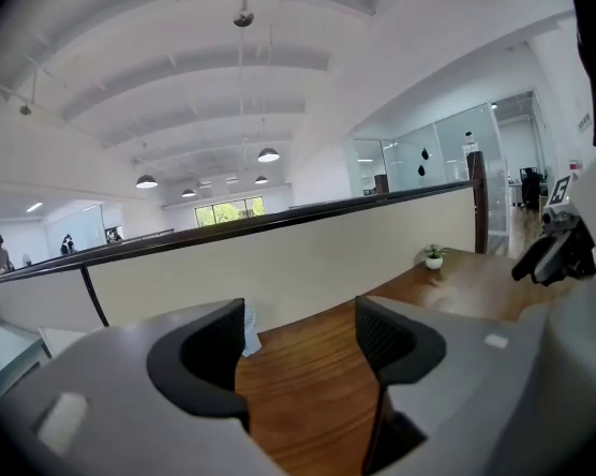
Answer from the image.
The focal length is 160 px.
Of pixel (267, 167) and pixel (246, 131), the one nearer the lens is pixel (246, 131).
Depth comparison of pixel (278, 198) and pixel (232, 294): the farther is pixel (278, 198).
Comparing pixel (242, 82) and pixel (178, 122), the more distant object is pixel (178, 122).
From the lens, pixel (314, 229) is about 40cm away.
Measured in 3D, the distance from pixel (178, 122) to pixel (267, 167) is 314cm.
